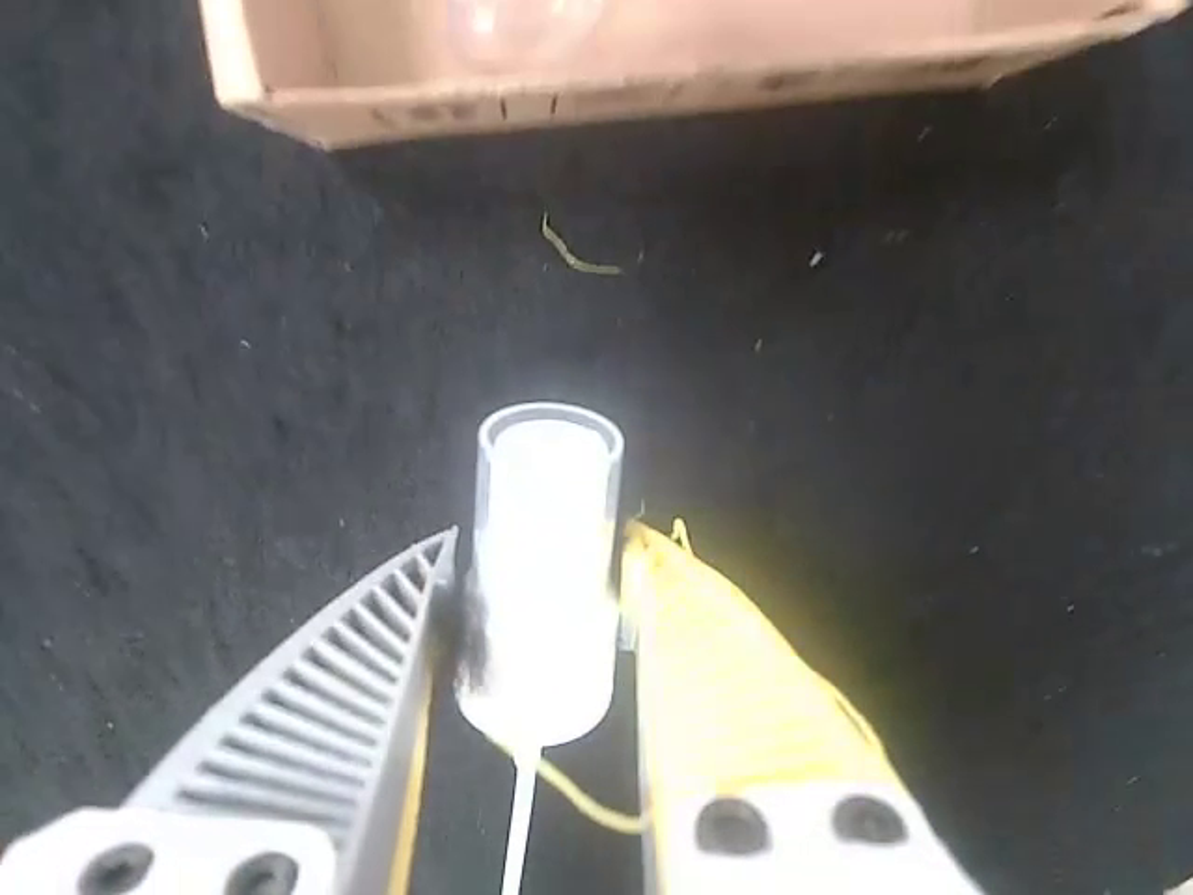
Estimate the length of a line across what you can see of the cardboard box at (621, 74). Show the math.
True span ≈ 16.4 cm
Opposite edges: (211, 74), (1005, 74)
Span in the image = 1005 - 211 = 794 px
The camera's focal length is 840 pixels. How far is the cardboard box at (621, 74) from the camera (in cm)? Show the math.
Distance from the camera = focal length · true span / span in the image = 840 · 16.4 / 794 = 17.4 cm
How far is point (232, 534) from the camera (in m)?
0.213
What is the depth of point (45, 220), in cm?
19.9
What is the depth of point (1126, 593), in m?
0.221
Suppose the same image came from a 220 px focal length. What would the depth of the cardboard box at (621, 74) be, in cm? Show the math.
Distance from the camera = focal length · true span / span in the image = 220 · 16.4 / 794 = 4.5 cm
